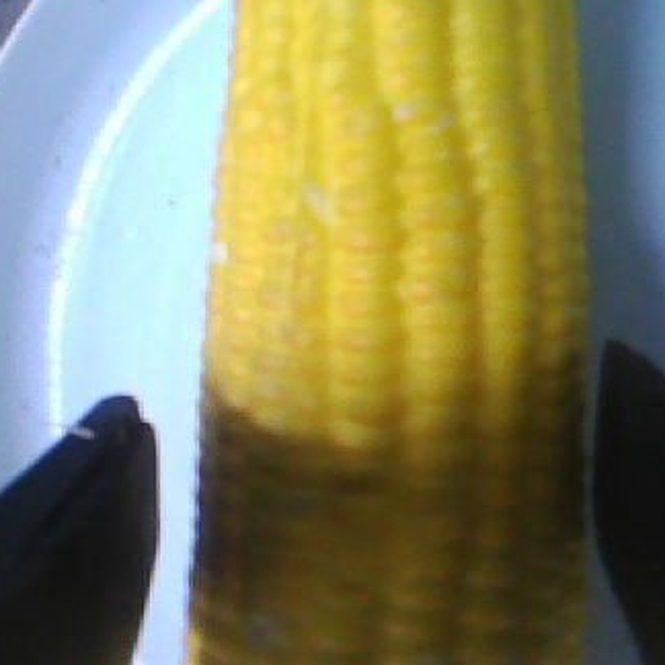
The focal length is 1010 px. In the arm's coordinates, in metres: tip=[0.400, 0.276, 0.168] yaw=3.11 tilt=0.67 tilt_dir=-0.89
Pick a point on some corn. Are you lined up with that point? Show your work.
Corn: pixel (393, 553)
Where the gripper would land if lowered vertically: (386, 463)
Error right in the image ~ 0.005 m
Error up in the image ~ -0.007 m
Image right, in the arm's axes = (cos(yaw), sin(yaw)) = (cos(3.11), sin(3.11)) = (-1.000, 0.032)
Image up, in the arm's axes = (-sin(yaw), cos(yaw)) = (-0.032, -1.000)
Move = error right * image right + error up * image up = 0.005 * (-1.000, 0.032) + (-0.007) * (-0.032, -1.000) = (-0.005, 0.007) m
New position = tip + move = (0.400, 0.276) + (-0.005, 0.007) = (0.395, 0.283) m
Distance to move = sqrt((-0.005)**2 + 0.007**2) = 0.009 m
Lined up (within 0.02 m)? 0.009 < 0.02, so yes
